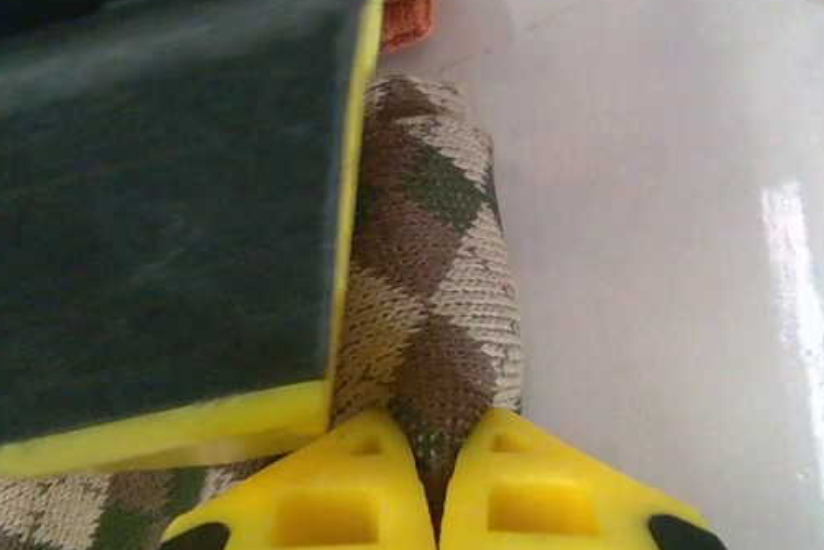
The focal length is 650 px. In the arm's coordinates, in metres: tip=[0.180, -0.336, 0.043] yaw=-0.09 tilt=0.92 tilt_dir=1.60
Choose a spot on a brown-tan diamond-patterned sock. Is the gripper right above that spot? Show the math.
Brown-tan diamond-patterned sock: at (430, 347)
Spot straight below the gripper: (463, 467)
Error right in the image ≈ -0.001 m
Error up in the image ≈ 0.015 m
Image right, in the arm's axes = (cos(yaw), sin(yaw)) = (cos(-0.09), sin(-0.09)) = (0.996, -0.090)
Image up, in the arm's axes = (-sin(yaw), cos(yaw)) = (0.090, 0.996)
Move = error right × image right + error up × image up = -0.001 × (0.996, -0.090) + 0.015 × (0.090, 0.996) = (0.000, 0.015) m
Goal = tip + move = (0.180, -0.336) + (0.000, 0.015) = (0.180, -0.321) m
Distance to move = √(0.000² + 0.015²) = 0.015 m
Lined up (within 0.02 m)? 0.015 < 0.02, so yes
